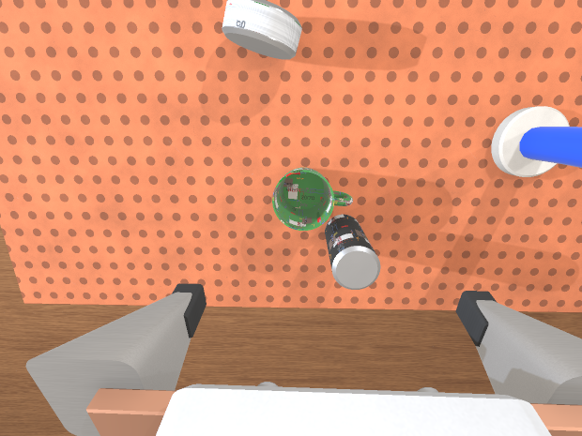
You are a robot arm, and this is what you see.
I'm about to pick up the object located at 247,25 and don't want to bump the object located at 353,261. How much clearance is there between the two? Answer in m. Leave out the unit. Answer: 0.209
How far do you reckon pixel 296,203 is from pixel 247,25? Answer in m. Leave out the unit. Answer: 0.223
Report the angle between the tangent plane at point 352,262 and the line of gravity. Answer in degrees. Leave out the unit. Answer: 90
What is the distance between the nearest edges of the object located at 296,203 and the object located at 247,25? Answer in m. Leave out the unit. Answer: 0.126
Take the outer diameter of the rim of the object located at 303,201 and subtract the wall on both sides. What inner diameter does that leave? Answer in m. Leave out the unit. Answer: 0.071
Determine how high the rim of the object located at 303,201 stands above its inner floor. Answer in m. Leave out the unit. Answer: 0.074
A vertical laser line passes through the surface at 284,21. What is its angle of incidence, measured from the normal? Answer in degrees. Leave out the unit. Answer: 39
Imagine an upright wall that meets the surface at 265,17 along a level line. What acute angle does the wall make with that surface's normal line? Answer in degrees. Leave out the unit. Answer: 11
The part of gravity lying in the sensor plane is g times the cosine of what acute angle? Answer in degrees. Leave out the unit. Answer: 74
